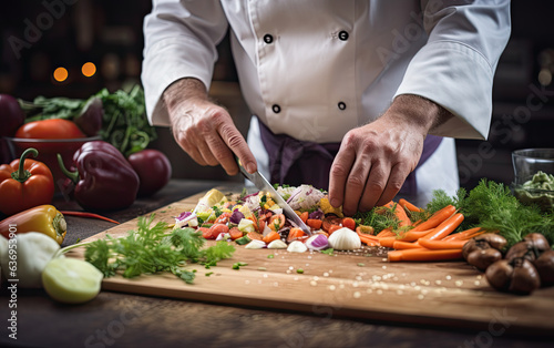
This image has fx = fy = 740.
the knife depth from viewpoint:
105 centimeters
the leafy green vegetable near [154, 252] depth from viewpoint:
88 centimeters
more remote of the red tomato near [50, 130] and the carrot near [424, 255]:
the red tomato
